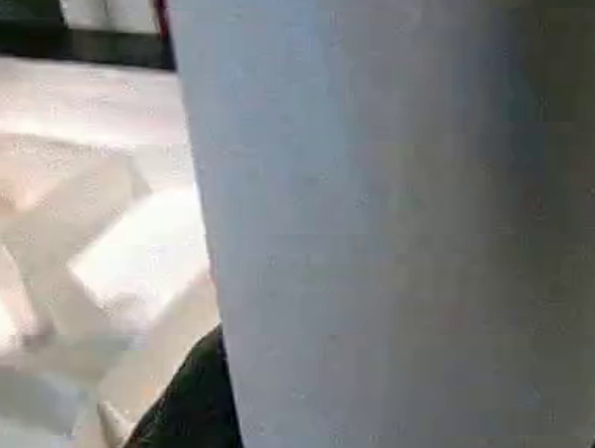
Query: depth from camera for the held leg at [468, 253]
In m, please. Leave out the unit.
Result: 0.044
Query: Guess how far the spot at pixel [419, 249] is from the lens. In m, please. Leave out the unit.
Result: 0.044
Query: How far away does the spot at pixel [460, 69] sit from the point where this was shot? In m, please. Leave out the unit.
Result: 0.037
Query: Estimate the camera's range to the spot at pixel [402, 253]. In m, please. Leave out the unit.
Result: 0.045
Query: Any idea how far the held leg at [468, 253] is from the spot at pixel [419, 249]? In m, please. Leave out the unit.
Result: 0.003
Query: I'd like the distance from the camera to the spot at pixel [532, 101]. In m, please. Leave out the unit.
Result: 0.038
